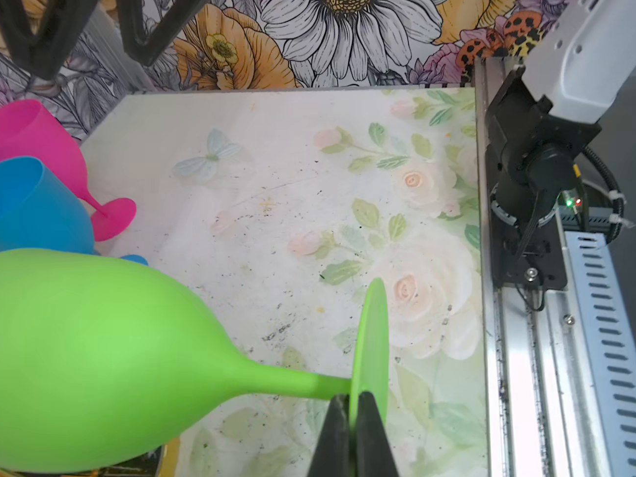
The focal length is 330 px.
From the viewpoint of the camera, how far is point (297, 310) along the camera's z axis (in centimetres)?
37.8

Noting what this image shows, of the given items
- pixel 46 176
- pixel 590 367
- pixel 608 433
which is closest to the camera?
pixel 608 433

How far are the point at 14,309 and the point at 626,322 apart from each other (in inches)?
16.71

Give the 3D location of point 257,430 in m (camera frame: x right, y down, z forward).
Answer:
(-0.054, 0.167, 0.323)

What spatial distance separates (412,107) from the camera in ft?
1.698

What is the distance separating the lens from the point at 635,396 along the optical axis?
0.258m

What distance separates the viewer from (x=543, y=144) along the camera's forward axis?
0.839 feet

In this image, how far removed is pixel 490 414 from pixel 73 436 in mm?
299

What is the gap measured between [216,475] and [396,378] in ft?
0.584

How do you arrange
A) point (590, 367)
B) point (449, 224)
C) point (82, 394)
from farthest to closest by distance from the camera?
point (449, 224), point (590, 367), point (82, 394)

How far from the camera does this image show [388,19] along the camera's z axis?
0.545 m

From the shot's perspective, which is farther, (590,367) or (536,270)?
(536,270)

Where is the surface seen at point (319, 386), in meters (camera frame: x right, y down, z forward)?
(0.001, 0.042, 0.102)

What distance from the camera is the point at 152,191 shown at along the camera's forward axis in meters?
0.549

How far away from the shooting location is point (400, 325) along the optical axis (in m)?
0.340

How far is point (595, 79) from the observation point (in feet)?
0.704

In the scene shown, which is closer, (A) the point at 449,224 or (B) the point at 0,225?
(B) the point at 0,225

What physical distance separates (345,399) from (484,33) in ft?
2.040

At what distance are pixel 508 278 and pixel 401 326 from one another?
12.2 cm

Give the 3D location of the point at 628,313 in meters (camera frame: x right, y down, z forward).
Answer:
(0.300, 0.068, 0.290)

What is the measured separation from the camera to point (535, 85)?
0.239 metres

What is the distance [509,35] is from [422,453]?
58.3cm

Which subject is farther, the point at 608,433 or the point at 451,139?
the point at 451,139
